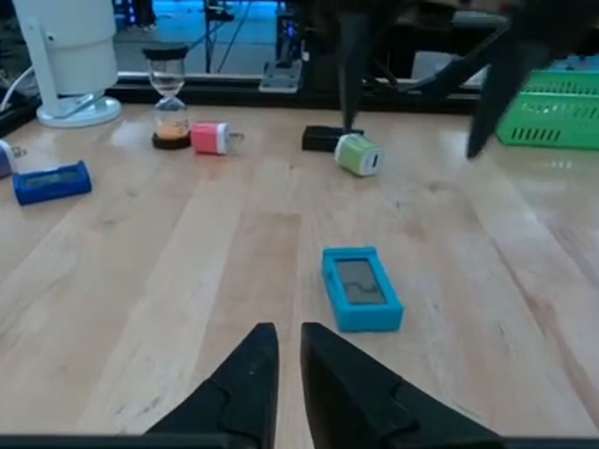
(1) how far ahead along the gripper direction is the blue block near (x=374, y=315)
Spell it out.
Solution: one hundred twenty-eight millimetres
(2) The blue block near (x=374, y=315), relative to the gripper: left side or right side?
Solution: right
